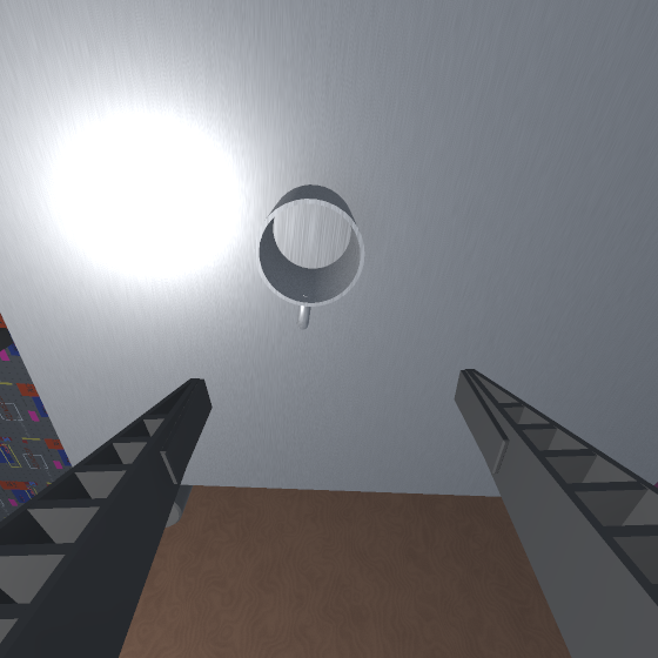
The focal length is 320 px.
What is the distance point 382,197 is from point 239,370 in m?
0.239

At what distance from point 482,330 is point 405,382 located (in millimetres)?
103

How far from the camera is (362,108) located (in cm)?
24.6

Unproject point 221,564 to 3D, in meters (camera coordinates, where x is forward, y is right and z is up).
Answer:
(0.512, -0.172, -0.378)

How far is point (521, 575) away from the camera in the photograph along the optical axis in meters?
0.541

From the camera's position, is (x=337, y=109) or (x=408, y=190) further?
(x=408, y=190)

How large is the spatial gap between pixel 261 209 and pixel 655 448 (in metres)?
0.616

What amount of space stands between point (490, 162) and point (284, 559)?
0.617 m

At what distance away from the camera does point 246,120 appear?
0.814ft

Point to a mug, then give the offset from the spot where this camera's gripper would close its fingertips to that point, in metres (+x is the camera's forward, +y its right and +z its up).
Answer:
(309,249), offset (0.176, -0.019, 0.096)

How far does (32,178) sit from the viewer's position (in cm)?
26.5

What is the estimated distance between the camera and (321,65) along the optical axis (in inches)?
9.15

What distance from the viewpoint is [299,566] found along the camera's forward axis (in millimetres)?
520

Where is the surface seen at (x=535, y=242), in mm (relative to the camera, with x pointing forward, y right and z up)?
(302, 195, 82)

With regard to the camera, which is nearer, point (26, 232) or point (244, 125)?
point (244, 125)

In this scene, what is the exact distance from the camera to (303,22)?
0.724 ft

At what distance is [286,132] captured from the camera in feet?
0.829

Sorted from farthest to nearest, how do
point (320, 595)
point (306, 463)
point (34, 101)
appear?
1. point (320, 595)
2. point (306, 463)
3. point (34, 101)
